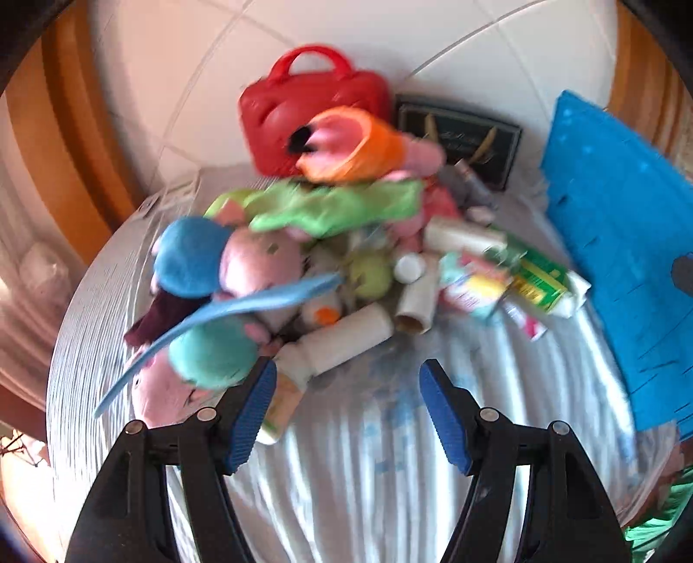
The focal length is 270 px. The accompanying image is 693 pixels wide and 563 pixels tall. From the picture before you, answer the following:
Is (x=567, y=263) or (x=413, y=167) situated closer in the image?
(x=413, y=167)

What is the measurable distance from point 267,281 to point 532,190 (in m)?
0.682

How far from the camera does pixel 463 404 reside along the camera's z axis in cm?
8.1

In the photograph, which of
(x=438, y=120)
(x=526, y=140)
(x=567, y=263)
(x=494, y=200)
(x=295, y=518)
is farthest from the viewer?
(x=526, y=140)

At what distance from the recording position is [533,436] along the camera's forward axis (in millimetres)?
62

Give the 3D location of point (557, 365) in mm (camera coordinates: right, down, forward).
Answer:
(294, 100, 273)

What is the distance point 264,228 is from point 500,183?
54.7cm

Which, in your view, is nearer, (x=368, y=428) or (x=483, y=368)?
(x=368, y=428)

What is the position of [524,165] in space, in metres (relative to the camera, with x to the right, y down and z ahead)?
(0.551, -0.393, 0.612)

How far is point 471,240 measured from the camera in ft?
1.021

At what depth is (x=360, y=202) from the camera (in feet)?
0.774

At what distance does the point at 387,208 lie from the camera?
237 millimetres

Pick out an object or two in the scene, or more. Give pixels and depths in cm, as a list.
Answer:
- white bottle (342, 337): 27.8 cm
- blue round plush (191, 255): 23.2 cm
- cardboard tube (415, 304): 29.5 cm

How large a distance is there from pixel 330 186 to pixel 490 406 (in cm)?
30.8

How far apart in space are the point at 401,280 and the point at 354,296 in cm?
5.9

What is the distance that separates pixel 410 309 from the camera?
0.959 feet

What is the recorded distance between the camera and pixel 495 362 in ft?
0.934

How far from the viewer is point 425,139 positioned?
18.46 inches
